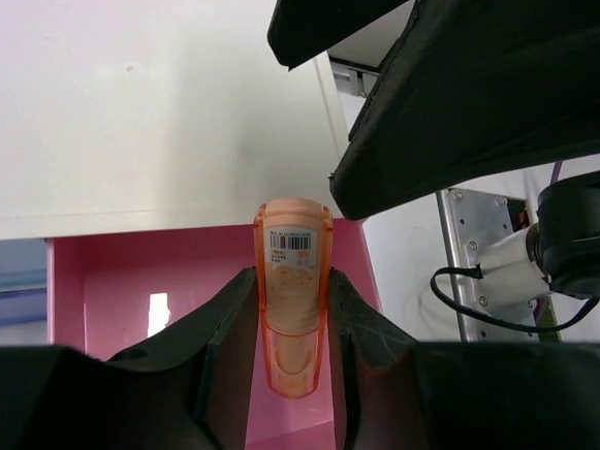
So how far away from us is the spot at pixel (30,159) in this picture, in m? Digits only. 0.174
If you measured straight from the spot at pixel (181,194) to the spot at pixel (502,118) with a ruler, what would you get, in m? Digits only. 0.149
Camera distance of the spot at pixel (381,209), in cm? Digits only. 8.6
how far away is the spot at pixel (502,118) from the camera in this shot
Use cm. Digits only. 7.3
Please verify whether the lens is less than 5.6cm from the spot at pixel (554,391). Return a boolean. True
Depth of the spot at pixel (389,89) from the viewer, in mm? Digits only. 70
